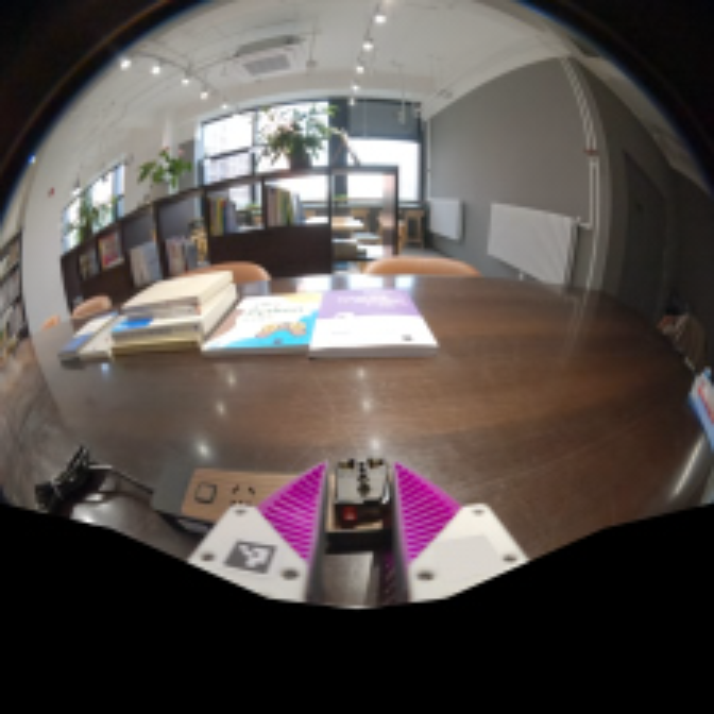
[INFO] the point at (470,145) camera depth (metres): 3.022
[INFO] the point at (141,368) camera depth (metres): 0.387
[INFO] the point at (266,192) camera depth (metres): 1.348
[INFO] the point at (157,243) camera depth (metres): 1.375
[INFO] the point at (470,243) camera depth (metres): 3.833
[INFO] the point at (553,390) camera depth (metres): 0.334
